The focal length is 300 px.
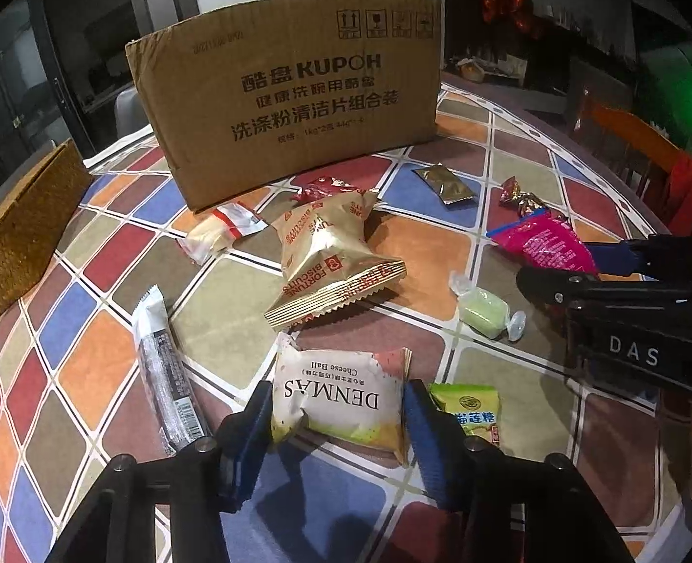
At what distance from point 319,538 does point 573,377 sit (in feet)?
0.464

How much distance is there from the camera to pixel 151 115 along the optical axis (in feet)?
0.477

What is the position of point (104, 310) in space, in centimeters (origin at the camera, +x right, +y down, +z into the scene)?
(-17.4, 1.6, 16.5)

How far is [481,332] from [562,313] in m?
0.058

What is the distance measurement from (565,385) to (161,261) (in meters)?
0.263

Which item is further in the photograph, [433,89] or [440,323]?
[433,89]

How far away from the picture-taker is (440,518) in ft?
0.283

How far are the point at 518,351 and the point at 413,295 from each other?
6.2cm

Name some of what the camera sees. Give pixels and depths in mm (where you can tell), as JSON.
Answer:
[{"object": "cardboard box", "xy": [294, 101], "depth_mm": 185}, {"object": "woven basket", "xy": [20, 242]}, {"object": "desk", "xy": [416, 252], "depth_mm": 173}, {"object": "white packet", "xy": [343, 409], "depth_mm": 99}]

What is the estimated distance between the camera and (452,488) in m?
0.059

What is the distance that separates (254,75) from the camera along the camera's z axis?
0.520ft

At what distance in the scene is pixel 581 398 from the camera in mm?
108

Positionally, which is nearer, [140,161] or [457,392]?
[457,392]

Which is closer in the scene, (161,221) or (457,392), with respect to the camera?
(457,392)

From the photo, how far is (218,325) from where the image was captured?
15.1cm

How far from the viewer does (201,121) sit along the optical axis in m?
0.166

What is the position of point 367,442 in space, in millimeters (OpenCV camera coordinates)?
(8, 59, 99)

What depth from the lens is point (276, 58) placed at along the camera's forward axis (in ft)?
0.509
